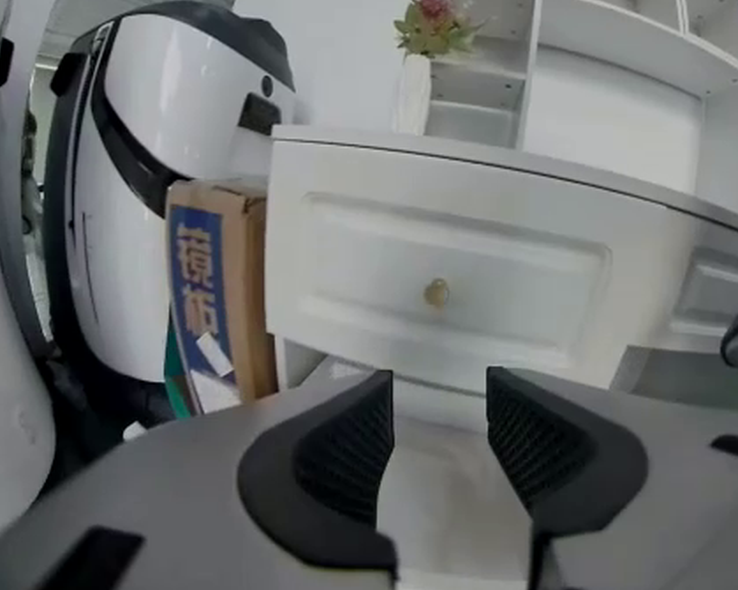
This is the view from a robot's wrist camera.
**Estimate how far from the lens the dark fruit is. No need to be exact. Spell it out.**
Not visible.

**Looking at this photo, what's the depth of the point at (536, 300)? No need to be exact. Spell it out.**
Two hundred one millimetres.

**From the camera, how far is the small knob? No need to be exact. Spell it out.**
Two hundred twenty-nine millimetres.

